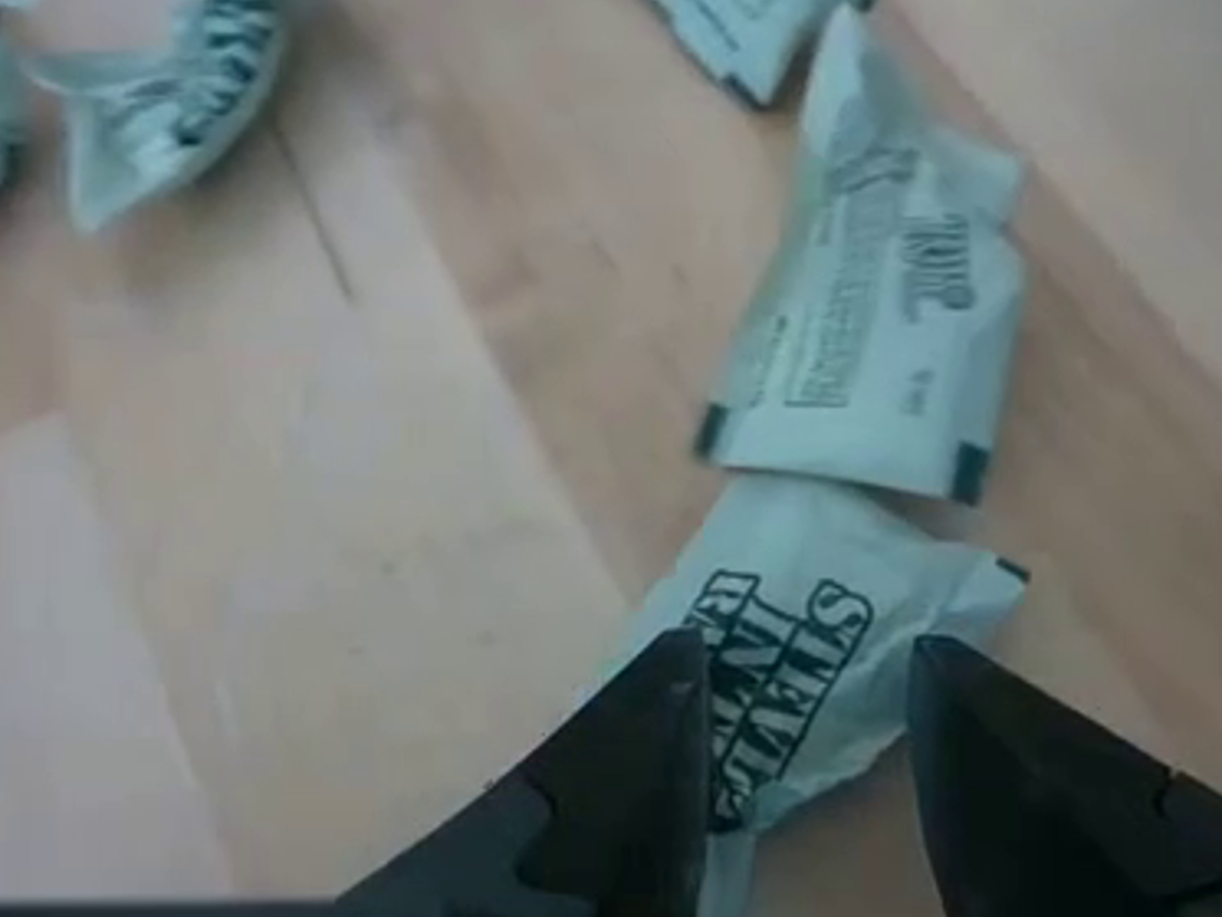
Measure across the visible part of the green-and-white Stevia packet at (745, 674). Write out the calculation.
Actual size ≈ 2.8 cm
Edge pixels: (651, 595), (860, 771)
Size in the image = √((860 − 651)² + (771 − 595)²) = 273 px
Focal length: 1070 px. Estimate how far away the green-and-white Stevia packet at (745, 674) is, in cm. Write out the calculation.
Distance = focal length × actual size ÷ size in the image = 1070 × 2.8 ÷ 273 = 11.0 cm
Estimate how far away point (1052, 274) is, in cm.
13.2
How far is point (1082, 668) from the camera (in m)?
0.11
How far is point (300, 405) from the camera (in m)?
0.12
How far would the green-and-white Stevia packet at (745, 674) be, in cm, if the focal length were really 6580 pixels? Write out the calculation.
Distance = focal length × actual size ÷ size in the image = 6580 × 2.8 ÷ 273 = 67.5 cm
